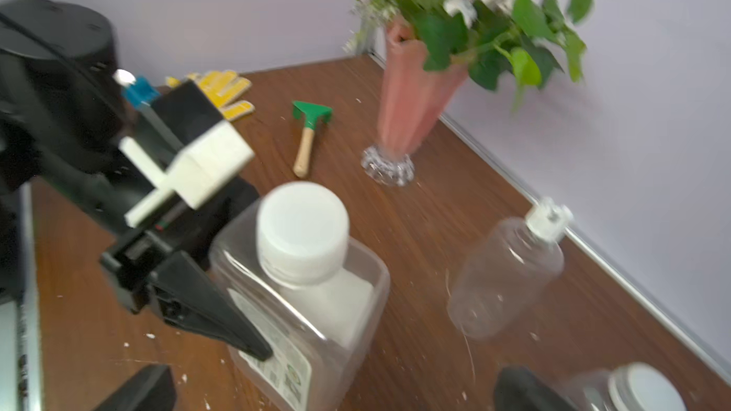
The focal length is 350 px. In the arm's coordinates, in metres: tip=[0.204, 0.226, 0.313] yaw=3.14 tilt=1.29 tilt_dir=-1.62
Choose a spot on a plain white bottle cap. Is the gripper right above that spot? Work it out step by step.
Plain white bottle cap: pixel (303, 220)
Where the gripper would land: below the image
Gap right in the image ≈ -0.007 m
Gap up in the image ≈ 0.061 m
Image right, in the arm's axes = (cos(yaw), sin(yaw)) = (cos(3.14), sin(3.14)) = (-1.000, 0.002)
Image up, in the arm's axes = (-sin(yaw), cos(yaw)) = (-0.002, -1.000)
Move = gap right × image right + gap up × image up = -0.007 × (-1.000, 0.002) + 0.061 × (-0.002, -1.000) = (0.007, -0.061) m
Target = tip + move = (0.204, 0.226) + (0.007, -0.061) = (0.211, 0.165) m
Length of the move = √(0.007² + (-0.061)²) = 0.061 m
Lined up (within 0.02 m)? 0.061 ≥ 0.02, so no
